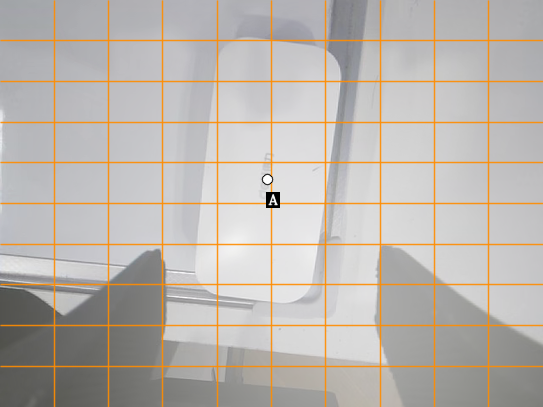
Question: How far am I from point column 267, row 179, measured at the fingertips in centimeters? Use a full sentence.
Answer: Measured from the fingertips, point column 267, row 179 is 9.0 centimeters away.

